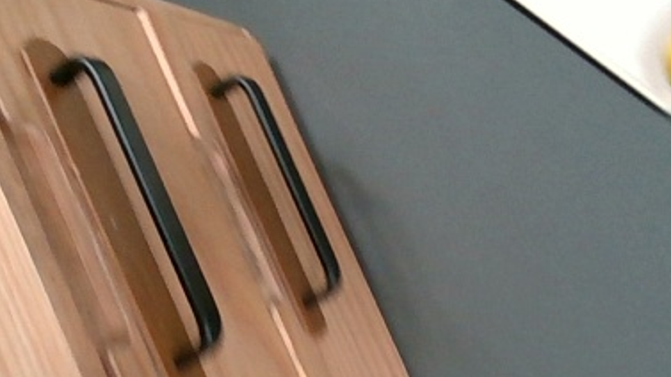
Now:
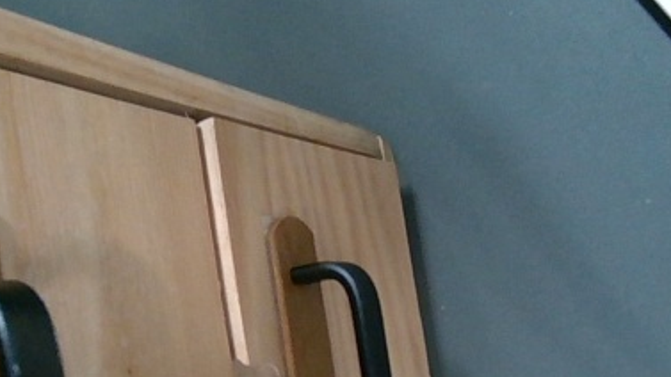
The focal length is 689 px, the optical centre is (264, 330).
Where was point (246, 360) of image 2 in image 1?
[198, 136]
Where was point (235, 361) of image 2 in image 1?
[192, 136]
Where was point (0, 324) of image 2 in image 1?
[92, 70]
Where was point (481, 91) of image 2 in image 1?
out of view
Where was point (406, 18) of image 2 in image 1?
out of view
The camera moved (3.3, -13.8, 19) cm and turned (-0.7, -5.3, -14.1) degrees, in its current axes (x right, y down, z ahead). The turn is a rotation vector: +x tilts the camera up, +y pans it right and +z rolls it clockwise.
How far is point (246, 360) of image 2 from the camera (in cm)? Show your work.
In image 1: (198, 136)
Lens distortion: small
With the camera's turn undone = (198, 136) rotated by (0.7, 5.3, 14.1) degrees = (311, 125)
Shift in y = 125 - 360 = -235 px
Pixels from centre = 125 - 330 = -205 px
Depth = (focal length · move down - pixels from centre · move ahead) / shift = (689 · (-13.8) - (-205) · 19) / (-235) = (-9508.2 - (-3895)) / (-235) = -5613.2 / (-235) = 23.9 cm
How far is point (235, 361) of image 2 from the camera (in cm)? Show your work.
In image 1: (192, 136)
Lens distortion: small
With the camera's turn undone = (192, 136) rotated by (0.7, 5.3, 14.1) degrees = (306, 123)
Shift in y = 123 - 361 = -238 px
Pixels from centre = 123 - 330 = -207 px
Depth = (focal length · move down - pixels from centre · move ahead) / shift = (689 · (-13.8) - (-207) · 19) / (-238) = (-9508.2 - (-3933)) / (-238) = -5575.2 / (-238) = 23.4 cm
